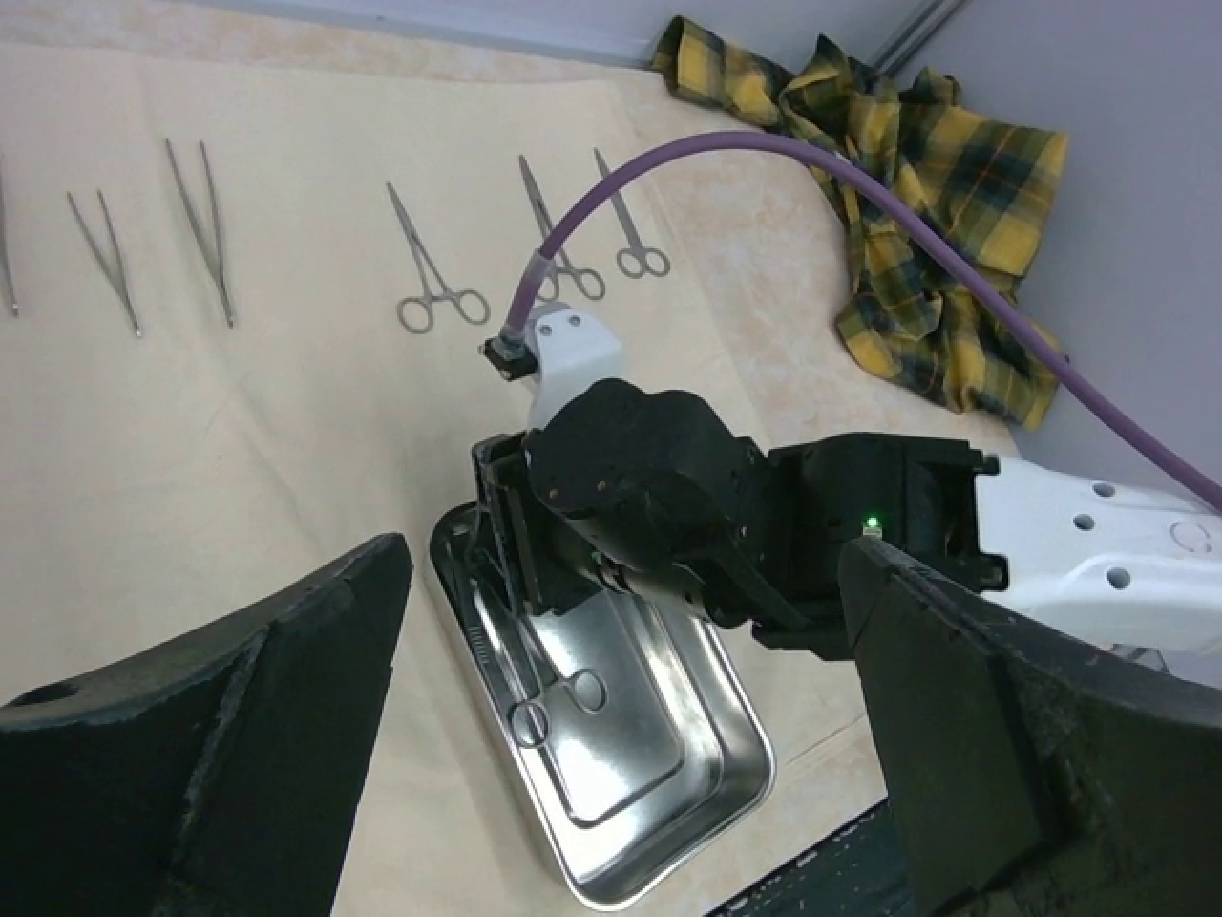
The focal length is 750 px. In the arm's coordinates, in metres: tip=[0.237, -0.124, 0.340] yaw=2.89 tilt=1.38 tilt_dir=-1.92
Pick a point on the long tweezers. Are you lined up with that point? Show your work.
Long tweezers: at (214, 253)
Where the gripper would land if lowered straight down: (371, 740)
Offset right in the picture ≈ -0.145 m
Offset up in the picture ≈ 0.283 m
Picture right, in the arm's axes = (cos(yaw), sin(yaw)) = (cos(2.89), sin(2.89)) = (-0.969, 0.249)
Picture up, in the arm's axes = (-sin(yaw), cos(yaw)) = (-0.249, -0.969)
Move = offset right · picture right + offset up · picture up = -0.145 · (-0.969, 0.249) + 0.283 · (-0.249, -0.969) = (0.070, -0.310) m
Target = tip + move = (0.237, -0.124) + (0.070, -0.310) = (0.307, -0.434) m
Length of the move = √(0.070² + (-0.310)²) = 0.318 m
Lined up (within 0.02 m)? 0.318 ≥ 0.02, so no
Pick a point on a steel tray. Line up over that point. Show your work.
Steel tray: at (631, 734)
Where the gripper would land if lowered straight down: (371, 740)
Offset right in the picture ≈ 0.162 m
Offset up in the picture ≈ 0.015 m
Picture right, in the arm's axes = (cos(yaw), sin(yaw)) = (cos(2.89), sin(2.89)) = (-0.969, 0.249)
Picture up, in the arm's axes = (-sin(yaw), cos(yaw)) = (-0.249, -0.969)
Move = offset right · picture right + offset up · picture up = 0.162 · (-0.969, 0.249) + 0.015 · (-0.249, -0.969) = (-0.161, 0.026) m
Target = tip + move = (0.237, -0.124) + (-0.161, 0.026) = (0.076, -0.098) m
Length of the move = √((-0.161)² + 0.026²) = 0.163 m
Already lined up (within 0.02 m)? 0.163 ≥ 0.02, so no
